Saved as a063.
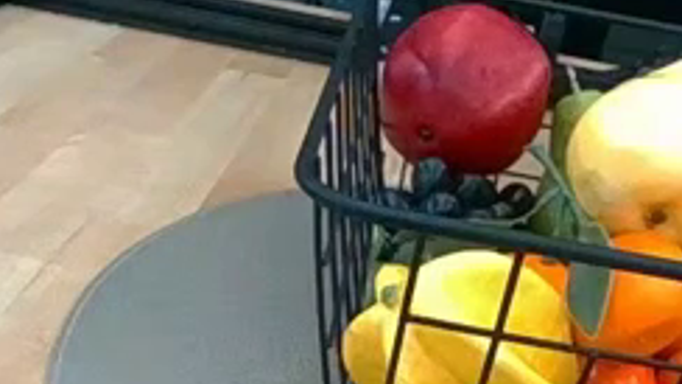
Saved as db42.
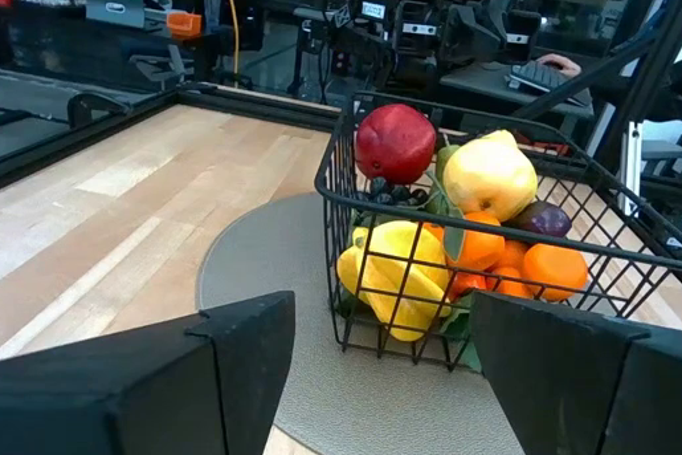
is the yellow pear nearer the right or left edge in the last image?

Right

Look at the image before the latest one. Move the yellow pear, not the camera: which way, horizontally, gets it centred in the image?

Left

